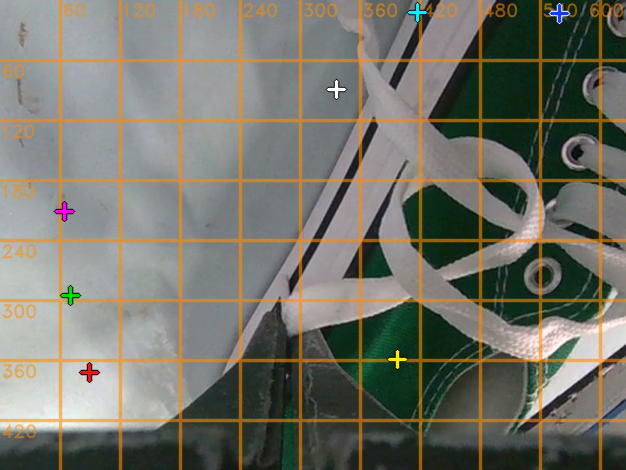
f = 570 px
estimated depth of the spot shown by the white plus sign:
15.6 cm.
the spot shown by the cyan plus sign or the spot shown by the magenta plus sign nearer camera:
The spot shown by the magenta plus sign.
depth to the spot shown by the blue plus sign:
13.5 cm.
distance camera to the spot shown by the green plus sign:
14.0 cm.
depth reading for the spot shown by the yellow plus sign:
15.1 cm.
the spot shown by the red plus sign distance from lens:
15.2 cm.
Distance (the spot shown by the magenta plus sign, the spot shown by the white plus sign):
7.7 cm.
